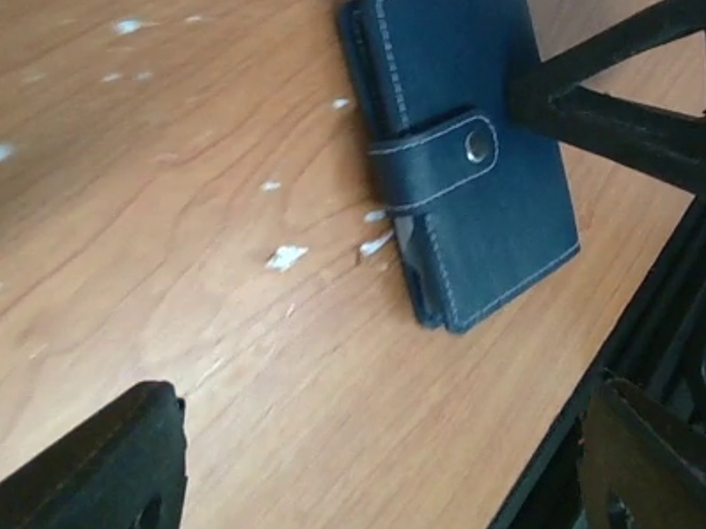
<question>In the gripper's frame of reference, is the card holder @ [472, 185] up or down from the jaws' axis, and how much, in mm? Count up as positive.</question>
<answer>-21</answer>
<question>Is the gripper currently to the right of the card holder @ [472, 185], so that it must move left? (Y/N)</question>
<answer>N</answer>
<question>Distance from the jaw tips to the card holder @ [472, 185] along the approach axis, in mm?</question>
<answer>119</answer>
